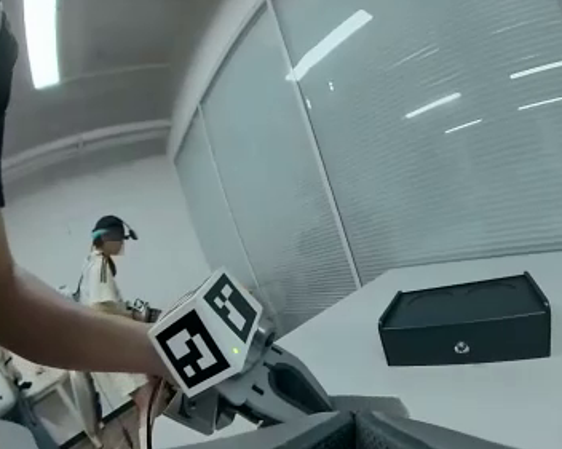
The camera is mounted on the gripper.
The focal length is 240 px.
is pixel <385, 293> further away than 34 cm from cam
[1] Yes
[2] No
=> [1] Yes
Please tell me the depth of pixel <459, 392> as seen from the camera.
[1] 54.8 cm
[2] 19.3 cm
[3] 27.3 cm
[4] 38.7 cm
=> [2] 19.3 cm
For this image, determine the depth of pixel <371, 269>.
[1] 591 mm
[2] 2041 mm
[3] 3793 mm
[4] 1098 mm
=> [4] 1098 mm
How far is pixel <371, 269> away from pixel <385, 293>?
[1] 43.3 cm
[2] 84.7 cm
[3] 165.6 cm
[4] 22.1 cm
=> [1] 43.3 cm
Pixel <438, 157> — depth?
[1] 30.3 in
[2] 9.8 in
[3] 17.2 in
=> [1] 30.3 in
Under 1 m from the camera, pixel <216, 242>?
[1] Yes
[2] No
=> [2] No
